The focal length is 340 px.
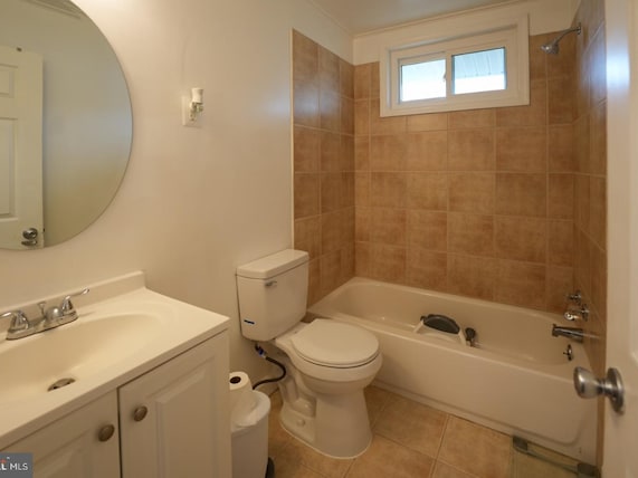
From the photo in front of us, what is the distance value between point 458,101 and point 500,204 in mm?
781

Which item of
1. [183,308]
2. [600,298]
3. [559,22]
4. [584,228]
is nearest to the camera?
[183,308]

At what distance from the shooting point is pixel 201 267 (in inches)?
61.5

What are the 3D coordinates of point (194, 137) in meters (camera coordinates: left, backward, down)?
(0.55, -1.49, -0.44)

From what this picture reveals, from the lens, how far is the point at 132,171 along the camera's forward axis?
1.26 metres

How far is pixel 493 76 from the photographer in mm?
2355

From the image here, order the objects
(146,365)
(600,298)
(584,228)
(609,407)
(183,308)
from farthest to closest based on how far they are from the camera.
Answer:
1. (584,228)
2. (600,298)
3. (183,308)
4. (146,365)
5. (609,407)

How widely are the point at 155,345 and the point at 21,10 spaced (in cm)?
106

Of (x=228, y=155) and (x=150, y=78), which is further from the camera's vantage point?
(x=228, y=155)

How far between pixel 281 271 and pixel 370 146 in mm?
1466

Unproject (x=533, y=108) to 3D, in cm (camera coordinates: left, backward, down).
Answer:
(-136, -218, -83)

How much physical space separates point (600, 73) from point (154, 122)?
5.96ft

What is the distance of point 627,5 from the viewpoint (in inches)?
21.2

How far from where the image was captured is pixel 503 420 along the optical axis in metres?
1.73

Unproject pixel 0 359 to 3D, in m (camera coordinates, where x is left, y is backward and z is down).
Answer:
(0.82, -0.86, 0.31)

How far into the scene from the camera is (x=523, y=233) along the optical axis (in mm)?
2299

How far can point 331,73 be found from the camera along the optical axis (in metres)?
2.43

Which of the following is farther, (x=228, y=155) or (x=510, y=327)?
(x=510, y=327)

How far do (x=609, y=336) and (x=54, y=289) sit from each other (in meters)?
1.48

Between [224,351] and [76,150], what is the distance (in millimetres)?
823

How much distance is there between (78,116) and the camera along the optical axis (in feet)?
3.65

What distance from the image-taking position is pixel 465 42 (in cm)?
240

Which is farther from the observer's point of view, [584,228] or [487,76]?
[487,76]
